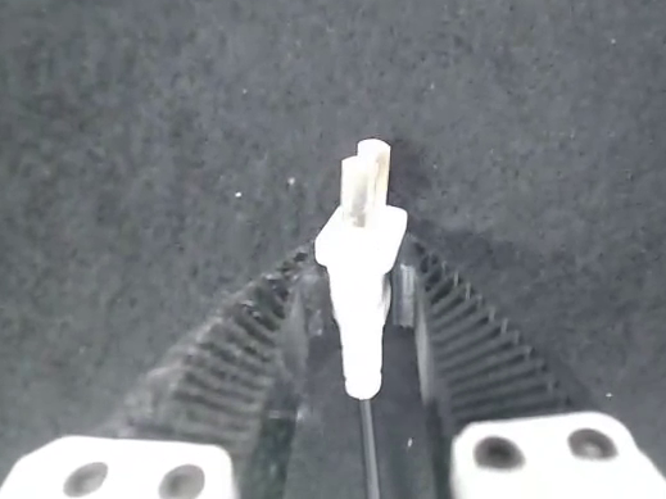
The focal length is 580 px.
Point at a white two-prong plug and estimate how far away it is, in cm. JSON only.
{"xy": [361, 270], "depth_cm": 11.1}
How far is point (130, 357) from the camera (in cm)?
12.3
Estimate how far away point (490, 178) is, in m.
0.121
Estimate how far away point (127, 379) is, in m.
0.124
